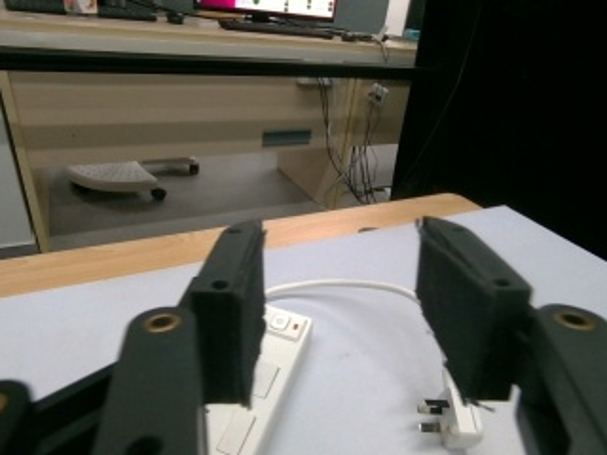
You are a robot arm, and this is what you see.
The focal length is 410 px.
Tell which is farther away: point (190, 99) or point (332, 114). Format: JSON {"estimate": "point (332, 114)"}
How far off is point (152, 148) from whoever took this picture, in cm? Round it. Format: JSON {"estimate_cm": 146}
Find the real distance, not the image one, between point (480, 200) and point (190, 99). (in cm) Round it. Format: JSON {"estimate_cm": 105}
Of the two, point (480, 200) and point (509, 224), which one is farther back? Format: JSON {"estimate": "point (480, 200)"}
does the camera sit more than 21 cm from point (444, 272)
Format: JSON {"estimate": false}
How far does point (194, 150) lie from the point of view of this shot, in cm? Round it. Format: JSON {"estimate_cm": 153}
